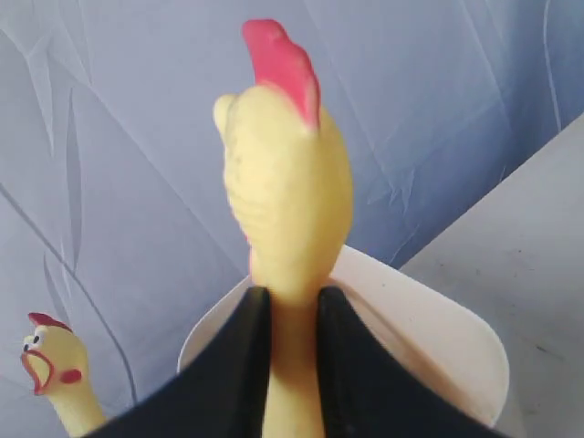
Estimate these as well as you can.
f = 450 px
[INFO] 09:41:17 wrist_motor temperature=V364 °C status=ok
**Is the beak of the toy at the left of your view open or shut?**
Open

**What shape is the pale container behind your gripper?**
It has a rounded, curved outline like a bowl or tub.

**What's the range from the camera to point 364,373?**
3.0 inches

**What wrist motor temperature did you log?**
V364 °C

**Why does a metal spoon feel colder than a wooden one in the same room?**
Metal conducts heat away from the skin faster than wood does.

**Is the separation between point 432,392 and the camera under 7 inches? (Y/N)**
Y

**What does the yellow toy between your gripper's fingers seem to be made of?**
Rubber or soft plastic

